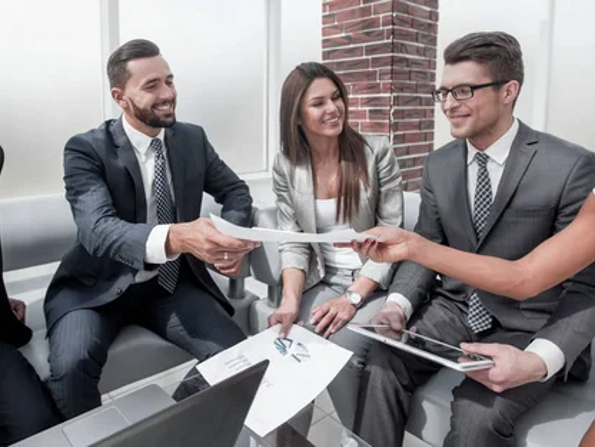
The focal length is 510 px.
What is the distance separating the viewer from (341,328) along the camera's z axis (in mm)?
1771

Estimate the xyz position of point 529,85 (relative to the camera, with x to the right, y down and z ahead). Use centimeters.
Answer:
(168, -100, 375)

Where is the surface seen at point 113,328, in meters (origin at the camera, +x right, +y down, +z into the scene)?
(-0.66, 0.38, 1.81)

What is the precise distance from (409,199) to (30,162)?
87.7 inches

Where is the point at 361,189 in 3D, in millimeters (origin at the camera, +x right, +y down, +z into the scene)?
(262, -139, 2126)

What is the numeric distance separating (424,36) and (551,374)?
10.2 ft

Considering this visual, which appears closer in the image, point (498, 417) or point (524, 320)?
point (498, 417)

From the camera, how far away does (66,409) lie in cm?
155

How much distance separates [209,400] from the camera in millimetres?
661

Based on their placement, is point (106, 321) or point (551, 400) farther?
point (106, 321)

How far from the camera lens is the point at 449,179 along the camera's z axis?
68.8 inches

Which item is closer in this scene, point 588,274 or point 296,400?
point 296,400

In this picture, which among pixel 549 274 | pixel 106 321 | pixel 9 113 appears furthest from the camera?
pixel 9 113

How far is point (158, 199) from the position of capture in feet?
6.50

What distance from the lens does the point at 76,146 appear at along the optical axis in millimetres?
1893

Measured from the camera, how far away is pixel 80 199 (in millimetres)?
1821

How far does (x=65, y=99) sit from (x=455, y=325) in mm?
2642

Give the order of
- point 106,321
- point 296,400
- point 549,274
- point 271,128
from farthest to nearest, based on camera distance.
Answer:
1. point 271,128
2. point 106,321
3. point 549,274
4. point 296,400

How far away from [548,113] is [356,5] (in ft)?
5.24

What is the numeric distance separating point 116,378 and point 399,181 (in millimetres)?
1349

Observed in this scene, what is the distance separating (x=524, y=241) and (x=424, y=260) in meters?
0.32

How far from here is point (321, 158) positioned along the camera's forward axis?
2272mm

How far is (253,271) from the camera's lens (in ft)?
7.19
